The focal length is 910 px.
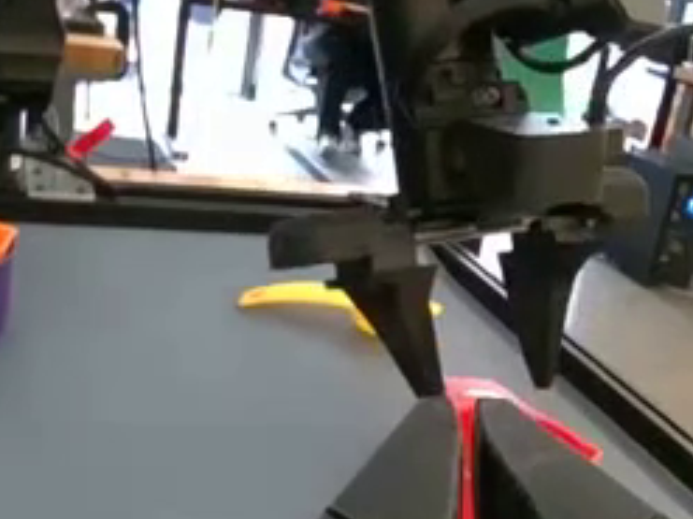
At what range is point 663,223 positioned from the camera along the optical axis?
340.6cm

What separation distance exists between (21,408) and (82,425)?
34mm

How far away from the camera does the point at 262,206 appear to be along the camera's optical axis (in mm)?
794

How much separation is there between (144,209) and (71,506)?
14.90 inches

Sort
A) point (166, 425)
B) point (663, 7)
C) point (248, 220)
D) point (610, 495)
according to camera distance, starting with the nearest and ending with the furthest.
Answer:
point (610, 495) < point (663, 7) < point (166, 425) < point (248, 220)

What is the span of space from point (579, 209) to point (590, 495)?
363mm

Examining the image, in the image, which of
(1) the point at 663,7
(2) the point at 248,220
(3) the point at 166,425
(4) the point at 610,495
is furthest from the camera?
(2) the point at 248,220

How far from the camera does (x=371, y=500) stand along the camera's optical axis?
8.0 centimetres

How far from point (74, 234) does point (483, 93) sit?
41.3cm

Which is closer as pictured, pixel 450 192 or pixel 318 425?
pixel 450 192

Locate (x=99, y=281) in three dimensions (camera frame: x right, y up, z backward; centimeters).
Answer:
(-16.6, -1.6, -62.7)

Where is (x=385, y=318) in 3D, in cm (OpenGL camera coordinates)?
(1.8, -2.7, -40.6)

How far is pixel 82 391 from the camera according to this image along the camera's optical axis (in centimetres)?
48.6

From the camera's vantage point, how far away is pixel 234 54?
170.51 inches

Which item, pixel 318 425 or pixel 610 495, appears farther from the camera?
pixel 318 425

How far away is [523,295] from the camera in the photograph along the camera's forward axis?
0.446m

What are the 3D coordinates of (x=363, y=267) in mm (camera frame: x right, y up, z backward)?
(8, -4, -394)

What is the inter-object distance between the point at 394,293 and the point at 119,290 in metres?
0.282

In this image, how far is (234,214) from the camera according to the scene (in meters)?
0.770

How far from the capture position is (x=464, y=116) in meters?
0.394

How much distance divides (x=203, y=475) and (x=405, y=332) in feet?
0.389

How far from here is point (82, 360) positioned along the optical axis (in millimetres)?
519
